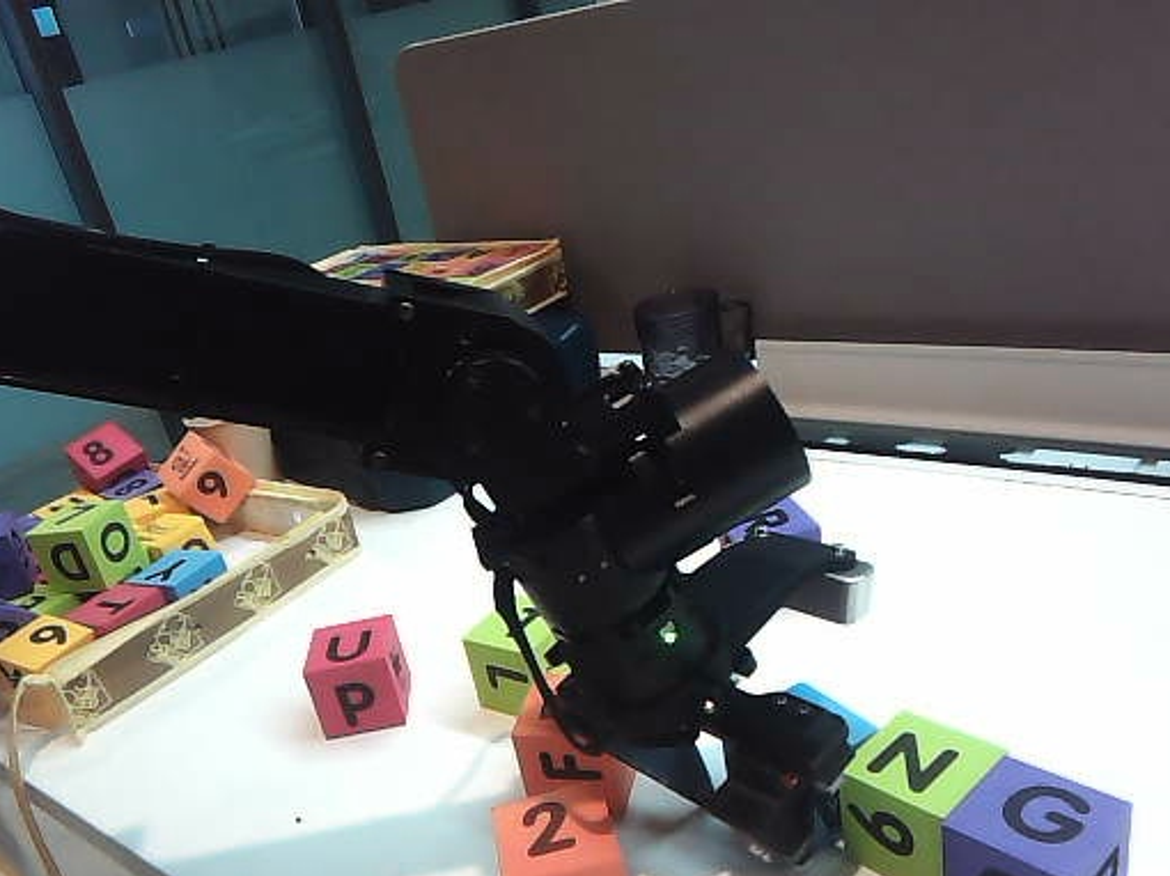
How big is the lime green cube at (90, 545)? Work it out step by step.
Actual size ≈ 7.3 cm
Edges: (39, 568), (132, 528)
Size in pixels = sqrt((132 - 39)^2 + (568 - 528)^2) = 101 px
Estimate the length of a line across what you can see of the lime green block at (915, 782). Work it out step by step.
Actual size ≈ 6.8 cm
Edges: (879, 870), (940, 724)
Size in pixels = sqrt((940 - 879)^2 + (870 - 724)^2) = 158 px
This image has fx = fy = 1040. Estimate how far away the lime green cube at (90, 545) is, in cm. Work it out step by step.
Distance = focal length * actual size / size in pixels = 1040 * 7.3 / 101 = 75.2 cm
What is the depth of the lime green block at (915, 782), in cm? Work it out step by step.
Distance = focal length * actual size / size in pixels = 1040 * 6.8 / 158 = 44.8 cm
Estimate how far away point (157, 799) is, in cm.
61.5
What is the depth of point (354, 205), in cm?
353.6
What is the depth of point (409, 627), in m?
0.730
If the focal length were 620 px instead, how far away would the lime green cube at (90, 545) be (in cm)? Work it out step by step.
Distance = focal length * actual size / size in pixels = 620 * 7.3 / 101 = 44.8 cm
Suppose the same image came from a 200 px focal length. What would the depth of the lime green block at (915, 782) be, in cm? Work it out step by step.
Distance = focal length * actual size / size in pixels = 200 * 6.8 / 158 = 8.6 cm
